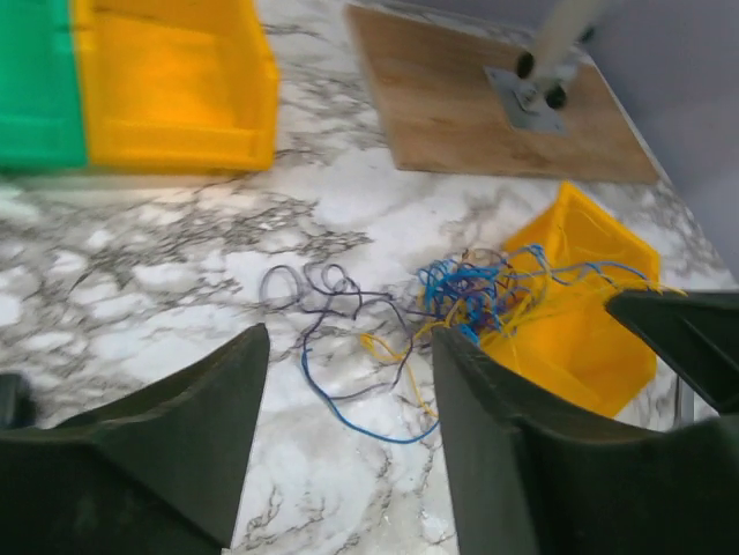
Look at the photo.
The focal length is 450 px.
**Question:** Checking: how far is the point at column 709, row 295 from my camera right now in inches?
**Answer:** 10.2

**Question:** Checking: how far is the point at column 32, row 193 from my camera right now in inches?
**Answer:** 11.3

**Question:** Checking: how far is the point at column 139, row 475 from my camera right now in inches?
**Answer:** 2.7

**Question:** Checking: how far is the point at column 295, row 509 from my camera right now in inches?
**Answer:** 10.7

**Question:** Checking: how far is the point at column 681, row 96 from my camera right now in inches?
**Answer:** 26.7

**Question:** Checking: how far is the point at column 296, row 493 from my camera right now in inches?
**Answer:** 10.9

